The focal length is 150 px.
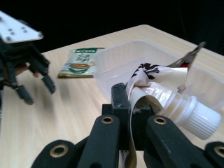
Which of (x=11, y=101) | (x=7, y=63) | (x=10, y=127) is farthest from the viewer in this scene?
(x=11, y=101)

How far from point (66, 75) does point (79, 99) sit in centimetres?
10.3

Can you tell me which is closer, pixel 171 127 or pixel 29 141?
pixel 171 127

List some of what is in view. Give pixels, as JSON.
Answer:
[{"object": "spouted snack pouch", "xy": [161, 97]}]

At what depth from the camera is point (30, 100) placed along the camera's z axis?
0.911 ft

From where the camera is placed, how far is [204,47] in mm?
1367

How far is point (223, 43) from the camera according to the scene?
1.29 m

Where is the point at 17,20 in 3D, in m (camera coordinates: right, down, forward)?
(-0.166, -0.112, 0.264)

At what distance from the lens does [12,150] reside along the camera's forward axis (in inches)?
10.66

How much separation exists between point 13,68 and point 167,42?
48.3cm

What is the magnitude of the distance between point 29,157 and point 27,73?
287 millimetres

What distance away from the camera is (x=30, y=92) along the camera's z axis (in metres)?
0.40

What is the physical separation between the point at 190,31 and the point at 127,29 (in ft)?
3.31

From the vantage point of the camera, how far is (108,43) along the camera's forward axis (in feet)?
1.93

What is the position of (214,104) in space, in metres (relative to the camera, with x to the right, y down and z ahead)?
(0.167, 0.032, 0.249)

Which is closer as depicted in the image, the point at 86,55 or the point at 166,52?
the point at 166,52

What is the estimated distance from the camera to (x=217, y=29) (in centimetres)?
122.9

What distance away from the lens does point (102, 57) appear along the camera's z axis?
0.35 meters
